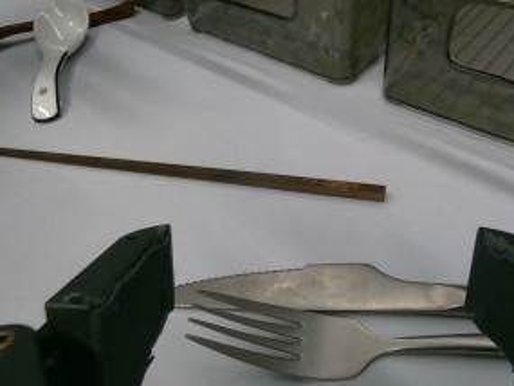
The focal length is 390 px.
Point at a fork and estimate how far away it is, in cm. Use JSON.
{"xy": [330, 347], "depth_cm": 13.6}
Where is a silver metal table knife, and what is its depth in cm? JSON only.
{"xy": [343, 285], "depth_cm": 15.0}
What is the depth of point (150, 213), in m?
0.186
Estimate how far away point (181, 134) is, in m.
0.222
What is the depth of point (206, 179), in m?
0.196
